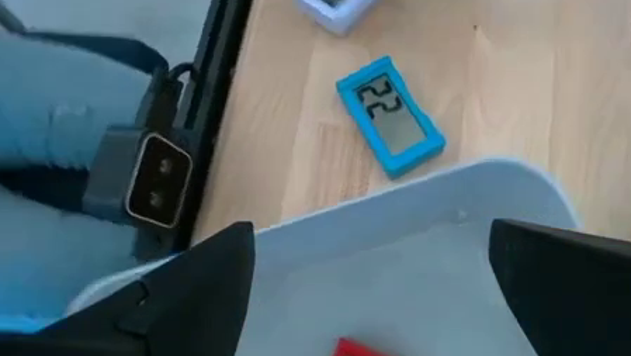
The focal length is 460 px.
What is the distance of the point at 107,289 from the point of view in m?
0.182

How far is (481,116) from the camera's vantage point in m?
0.252

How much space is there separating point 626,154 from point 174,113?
24.6 centimetres

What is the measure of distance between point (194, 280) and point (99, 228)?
0.569m

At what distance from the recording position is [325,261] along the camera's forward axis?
0.808 ft

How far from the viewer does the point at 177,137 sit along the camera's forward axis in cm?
26.9

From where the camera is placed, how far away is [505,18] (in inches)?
10.41

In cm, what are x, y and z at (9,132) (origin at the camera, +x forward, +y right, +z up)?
(60.0, -39.4, 5.8)

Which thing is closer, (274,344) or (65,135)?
(274,344)

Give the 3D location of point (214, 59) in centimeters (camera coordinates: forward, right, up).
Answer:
(29.5, -6.5, 7.6)

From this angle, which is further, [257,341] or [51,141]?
[51,141]

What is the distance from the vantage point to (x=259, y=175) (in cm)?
27.1

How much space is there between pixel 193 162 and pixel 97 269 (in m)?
0.360

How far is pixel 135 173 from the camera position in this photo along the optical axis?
0.222 metres

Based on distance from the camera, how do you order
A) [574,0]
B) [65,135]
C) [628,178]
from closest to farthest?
[628,178], [574,0], [65,135]

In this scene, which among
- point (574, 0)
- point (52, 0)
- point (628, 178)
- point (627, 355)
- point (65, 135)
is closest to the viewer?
point (627, 355)

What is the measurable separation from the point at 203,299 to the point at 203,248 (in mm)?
15

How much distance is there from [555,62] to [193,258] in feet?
0.797

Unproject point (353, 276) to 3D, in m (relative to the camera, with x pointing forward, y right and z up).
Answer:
(0.242, 0.020, -0.052)

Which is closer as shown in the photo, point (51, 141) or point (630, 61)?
point (630, 61)

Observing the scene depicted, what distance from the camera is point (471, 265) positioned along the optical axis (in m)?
0.231

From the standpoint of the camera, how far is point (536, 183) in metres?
0.163

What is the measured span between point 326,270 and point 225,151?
0.096 meters
